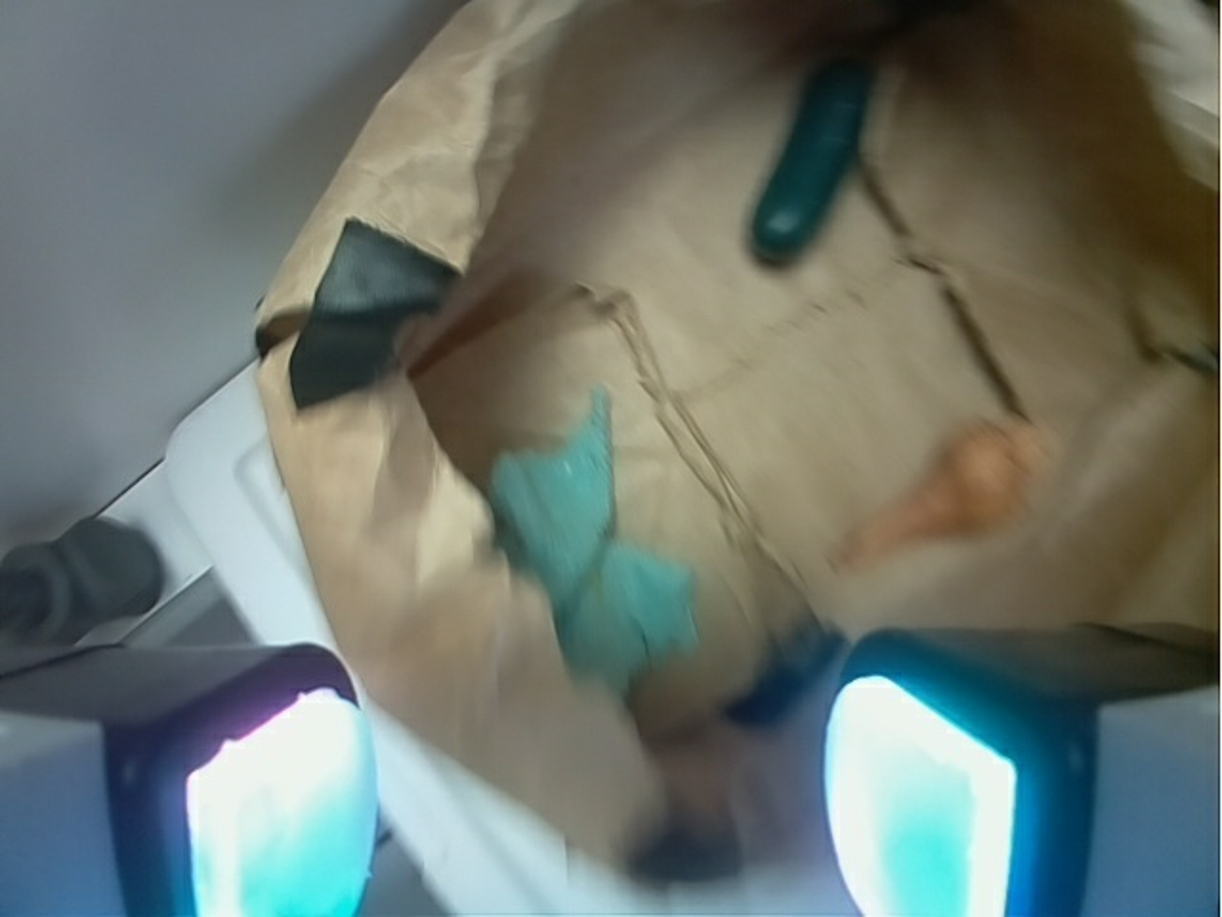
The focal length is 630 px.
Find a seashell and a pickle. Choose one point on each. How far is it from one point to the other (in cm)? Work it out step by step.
Seashell: at (948, 493), depth ≈ 19.7 cm
Pickle: at (810, 159), depth ≈ 19.5 cm
Difference across the image ≈ 11.5 cm
Depth difference = 19.7 − 19.5 = 0.2 cm
Distance = √(difference across the image² + depth difference²) = √(11.5² + 0.2²) = 11.5 cm
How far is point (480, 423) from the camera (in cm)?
21.4
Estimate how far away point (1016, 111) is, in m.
0.20
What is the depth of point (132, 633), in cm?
22.6
